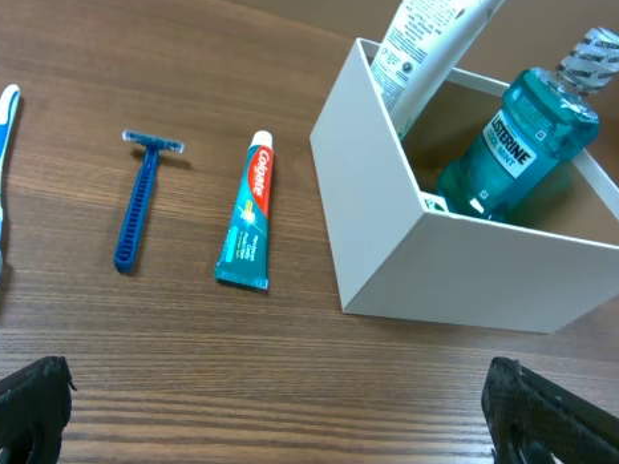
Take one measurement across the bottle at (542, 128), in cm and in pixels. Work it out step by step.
True span ~ 6.8 cm
Opposite edges: (506, 92), (571, 157)
Span in the image = sqrt((571 - 506)**2 + (157 - 92)**2) = 92 px
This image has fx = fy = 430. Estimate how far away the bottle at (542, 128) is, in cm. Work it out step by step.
Depth = focal length * true span / span in the image = 430 * 6.8 / 92 = 31.8 cm
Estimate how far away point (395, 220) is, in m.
0.238
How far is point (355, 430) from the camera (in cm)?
23.7
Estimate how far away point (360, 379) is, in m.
0.259
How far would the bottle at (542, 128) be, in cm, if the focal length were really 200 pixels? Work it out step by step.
Depth = focal length * true span / span in the image = 200 * 6.8 / 92 = 14.8 cm
